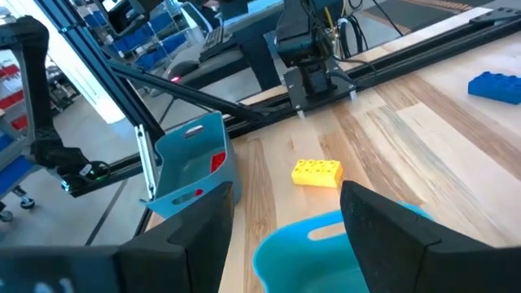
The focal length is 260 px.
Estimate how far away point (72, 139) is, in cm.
440.0
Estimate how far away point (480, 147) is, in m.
0.313
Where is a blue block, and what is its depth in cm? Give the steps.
Pixel: (496, 86)
Opposite edges: (493, 98), (498, 73)
Size in the image = √((498 − 493)² + (98 − 73)²) = 25 px
Actual size ≈ 3.7 cm
Distance = focal length × actual size ÷ size in the image = 260 × 3.7 ÷ 25 = 38.5 cm
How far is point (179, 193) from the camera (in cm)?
35.2
